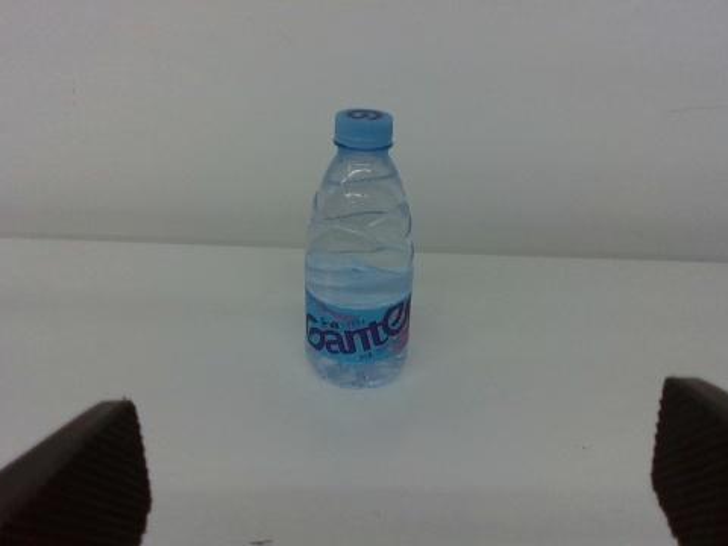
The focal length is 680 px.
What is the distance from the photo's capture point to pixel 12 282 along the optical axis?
537 mm

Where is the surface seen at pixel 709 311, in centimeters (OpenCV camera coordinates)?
(28.2, 3.2, 56.0)

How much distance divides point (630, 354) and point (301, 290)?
0.25 m

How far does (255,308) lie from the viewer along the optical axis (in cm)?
52.1

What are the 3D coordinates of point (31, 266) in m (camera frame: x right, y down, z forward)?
(-0.271, -0.006, 0.566)

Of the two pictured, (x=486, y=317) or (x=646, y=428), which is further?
(x=486, y=317)

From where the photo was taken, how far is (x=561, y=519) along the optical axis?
355mm

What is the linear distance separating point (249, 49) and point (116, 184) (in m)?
0.18

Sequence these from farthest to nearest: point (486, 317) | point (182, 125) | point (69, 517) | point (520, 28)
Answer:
point (182, 125)
point (520, 28)
point (486, 317)
point (69, 517)

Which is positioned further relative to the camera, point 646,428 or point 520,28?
point 520,28

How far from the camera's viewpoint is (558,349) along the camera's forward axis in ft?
1.62

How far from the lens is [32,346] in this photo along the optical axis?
1.514 feet

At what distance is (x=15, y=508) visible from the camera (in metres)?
0.08

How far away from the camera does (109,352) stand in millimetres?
460

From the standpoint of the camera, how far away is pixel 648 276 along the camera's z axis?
607 mm

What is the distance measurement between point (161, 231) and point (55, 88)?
15.4 cm

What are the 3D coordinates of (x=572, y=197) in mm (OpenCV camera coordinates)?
(199, -72, 652)

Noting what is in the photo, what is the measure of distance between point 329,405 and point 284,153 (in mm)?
285

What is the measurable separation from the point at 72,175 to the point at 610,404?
501 millimetres

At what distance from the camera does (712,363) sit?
0.49 meters

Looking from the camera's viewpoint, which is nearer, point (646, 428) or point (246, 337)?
point (646, 428)

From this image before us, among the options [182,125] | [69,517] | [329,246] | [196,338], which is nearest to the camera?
[69,517]

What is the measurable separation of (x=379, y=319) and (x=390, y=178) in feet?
0.27
